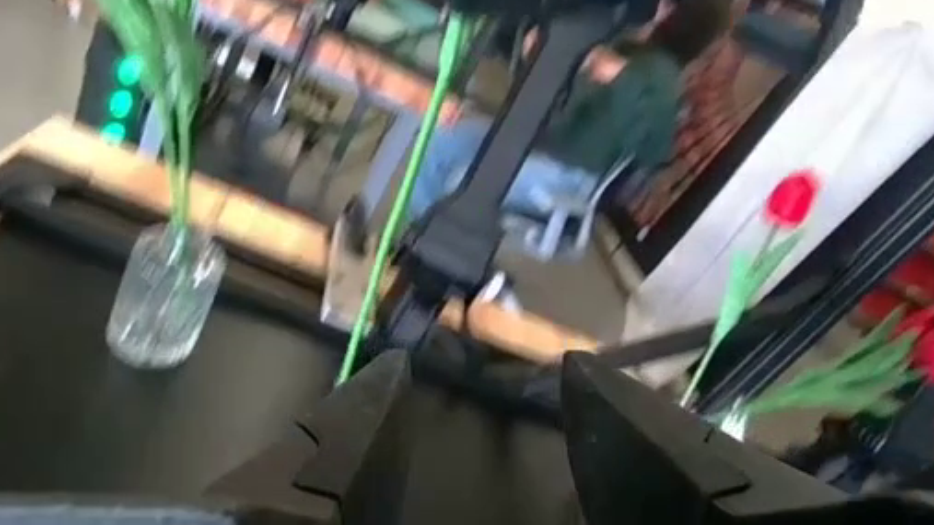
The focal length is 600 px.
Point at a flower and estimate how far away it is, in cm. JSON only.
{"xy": [793, 196], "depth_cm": 47.6}
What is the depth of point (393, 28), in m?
1.662
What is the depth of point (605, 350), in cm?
62.5
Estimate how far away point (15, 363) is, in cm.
39.3
